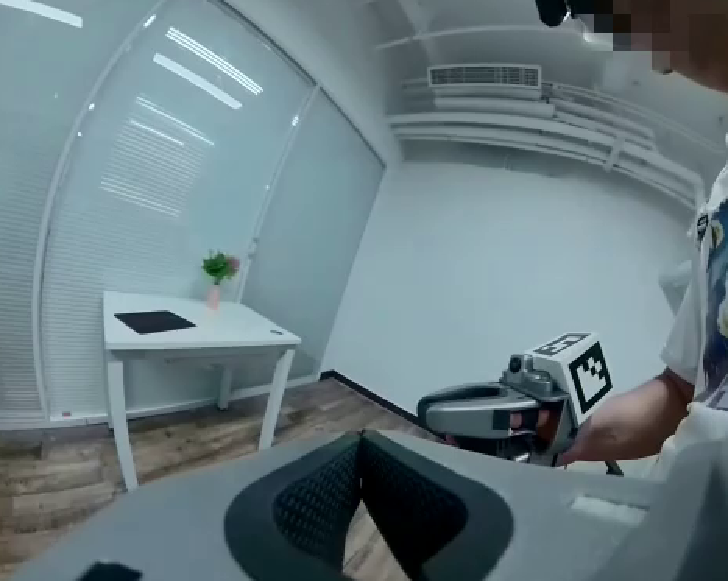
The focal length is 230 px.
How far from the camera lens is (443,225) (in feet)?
7.11

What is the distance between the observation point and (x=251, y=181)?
1.34 m

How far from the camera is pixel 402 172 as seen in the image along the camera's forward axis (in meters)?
2.44

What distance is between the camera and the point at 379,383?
2.22 meters

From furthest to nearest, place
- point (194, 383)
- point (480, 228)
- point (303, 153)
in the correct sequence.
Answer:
point (480, 228) > point (303, 153) > point (194, 383)

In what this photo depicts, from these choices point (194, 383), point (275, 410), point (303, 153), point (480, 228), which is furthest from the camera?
point (480, 228)

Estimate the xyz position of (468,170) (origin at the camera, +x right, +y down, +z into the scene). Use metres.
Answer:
(1.052, -1.233, 2.162)

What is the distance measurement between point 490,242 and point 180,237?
2.31m

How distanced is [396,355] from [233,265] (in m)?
1.62

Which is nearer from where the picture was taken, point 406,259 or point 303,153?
point 303,153

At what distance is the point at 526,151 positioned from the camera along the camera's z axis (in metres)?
1.94

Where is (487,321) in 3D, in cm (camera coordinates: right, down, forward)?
(106.9, 26.0, 189.1)

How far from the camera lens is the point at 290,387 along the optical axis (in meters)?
2.09

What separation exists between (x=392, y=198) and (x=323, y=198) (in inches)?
33.71

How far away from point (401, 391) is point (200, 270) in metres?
1.94

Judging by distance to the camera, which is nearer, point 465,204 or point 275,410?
point 275,410

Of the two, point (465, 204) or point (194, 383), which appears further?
point (465, 204)

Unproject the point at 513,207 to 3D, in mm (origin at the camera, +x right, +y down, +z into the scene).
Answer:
(1376, -784, 1923)

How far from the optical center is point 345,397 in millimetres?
2213

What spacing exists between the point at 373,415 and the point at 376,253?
1.59 meters

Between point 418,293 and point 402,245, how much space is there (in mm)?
506

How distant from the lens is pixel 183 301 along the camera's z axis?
1.08m

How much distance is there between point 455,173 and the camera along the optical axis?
2.21 m
